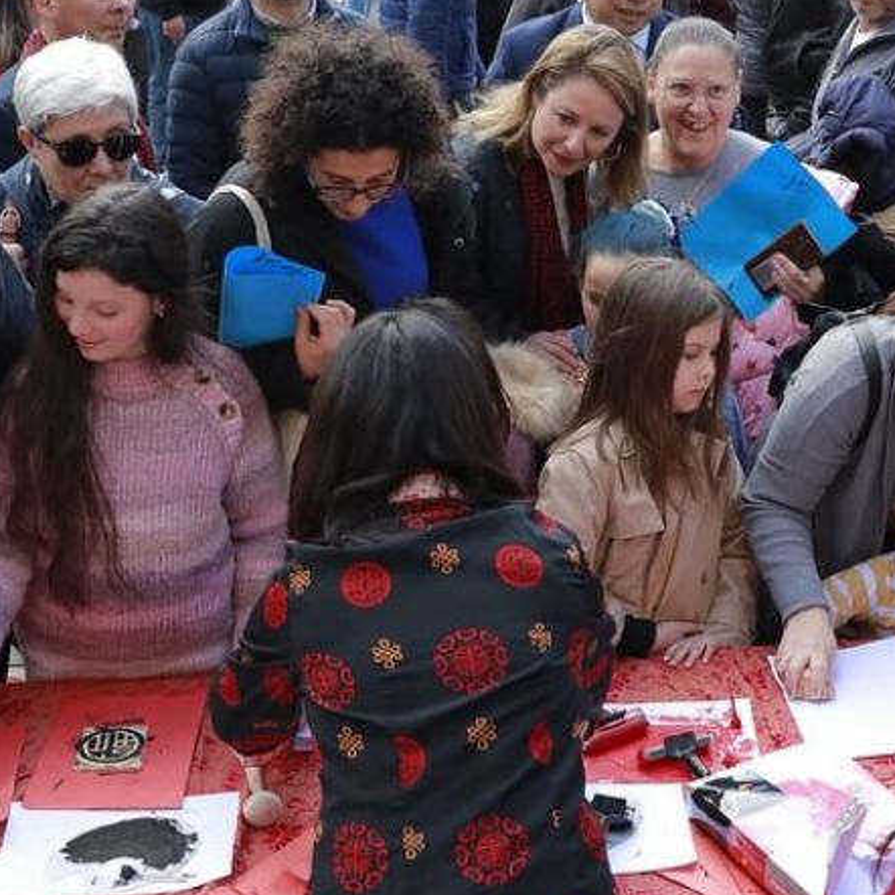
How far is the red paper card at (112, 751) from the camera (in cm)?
272.7
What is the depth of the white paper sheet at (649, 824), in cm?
255.7
